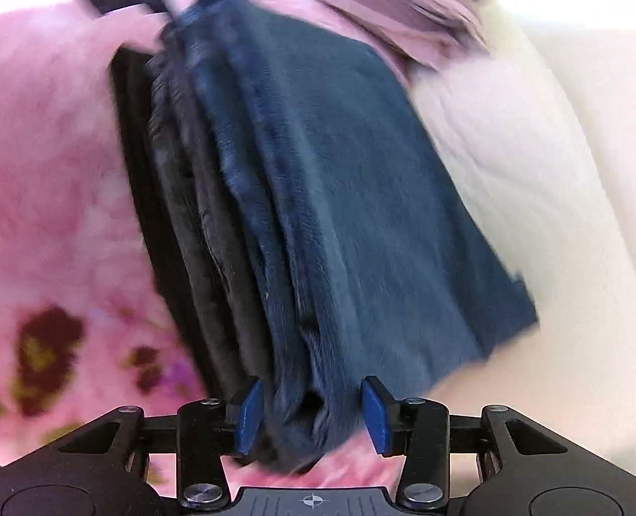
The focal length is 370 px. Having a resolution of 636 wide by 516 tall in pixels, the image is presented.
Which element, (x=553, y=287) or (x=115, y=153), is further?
(x=553, y=287)

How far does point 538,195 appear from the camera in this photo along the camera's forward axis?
417 mm

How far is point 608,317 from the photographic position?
30.5 cm

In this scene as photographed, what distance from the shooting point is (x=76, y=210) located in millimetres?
188

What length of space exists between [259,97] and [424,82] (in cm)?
63.0

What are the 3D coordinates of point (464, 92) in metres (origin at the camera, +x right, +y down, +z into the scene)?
(0.259, -0.298, 0.580)

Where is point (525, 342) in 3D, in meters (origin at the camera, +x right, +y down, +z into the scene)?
(0.218, 0.083, 0.337)

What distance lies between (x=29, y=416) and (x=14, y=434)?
0.014 meters

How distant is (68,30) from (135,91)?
0.101 metres

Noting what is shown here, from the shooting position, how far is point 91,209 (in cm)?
19.5

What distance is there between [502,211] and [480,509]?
0.451 metres

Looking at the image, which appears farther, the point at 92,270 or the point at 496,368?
the point at 496,368

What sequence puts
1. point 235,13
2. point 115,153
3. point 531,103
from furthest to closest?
point 531,103 > point 115,153 > point 235,13

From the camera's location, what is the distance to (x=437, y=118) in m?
0.589

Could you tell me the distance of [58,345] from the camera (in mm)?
157

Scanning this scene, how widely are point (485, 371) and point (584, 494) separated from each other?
0.331 meters

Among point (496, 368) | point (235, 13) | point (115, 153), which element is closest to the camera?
point (235, 13)

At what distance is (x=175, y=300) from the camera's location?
208mm

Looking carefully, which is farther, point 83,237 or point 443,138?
point 443,138

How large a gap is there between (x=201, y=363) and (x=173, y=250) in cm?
7.0

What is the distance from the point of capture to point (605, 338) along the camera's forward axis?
0.296 m

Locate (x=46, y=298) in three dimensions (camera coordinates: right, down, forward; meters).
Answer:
(-0.145, 0.018, 0.160)

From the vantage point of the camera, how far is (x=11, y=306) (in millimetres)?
144
